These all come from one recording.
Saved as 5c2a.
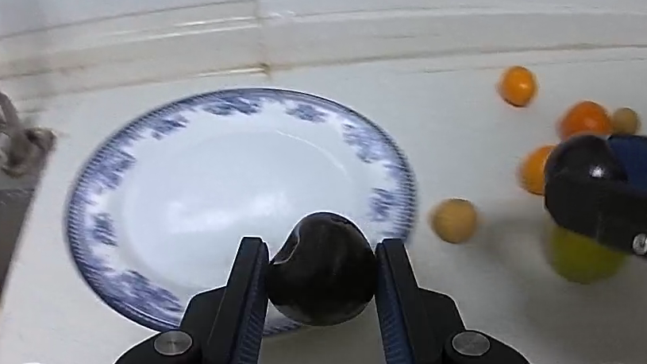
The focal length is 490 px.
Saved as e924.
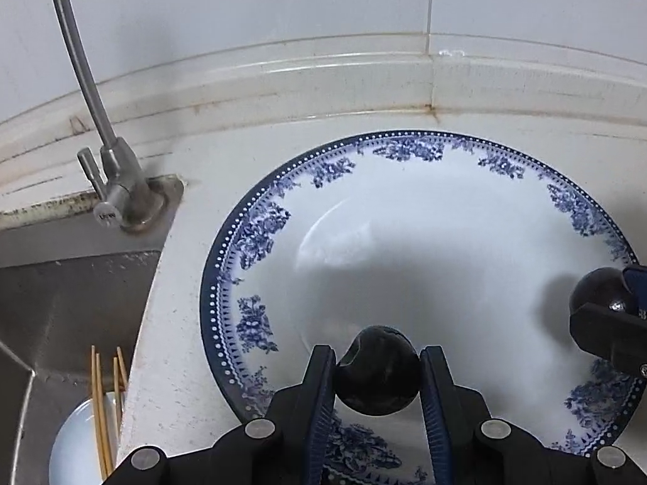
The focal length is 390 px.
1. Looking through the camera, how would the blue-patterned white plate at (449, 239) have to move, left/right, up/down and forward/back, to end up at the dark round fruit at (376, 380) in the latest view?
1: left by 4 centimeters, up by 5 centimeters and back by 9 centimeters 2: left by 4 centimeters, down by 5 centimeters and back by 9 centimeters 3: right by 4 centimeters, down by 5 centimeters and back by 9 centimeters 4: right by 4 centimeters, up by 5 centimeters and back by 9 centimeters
2: left by 4 centimeters, down by 5 centimeters and back by 9 centimeters
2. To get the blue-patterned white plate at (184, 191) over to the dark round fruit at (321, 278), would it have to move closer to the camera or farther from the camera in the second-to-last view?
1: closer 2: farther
1: closer
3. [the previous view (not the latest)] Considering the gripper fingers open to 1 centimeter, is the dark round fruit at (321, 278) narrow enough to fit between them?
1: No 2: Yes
1: No
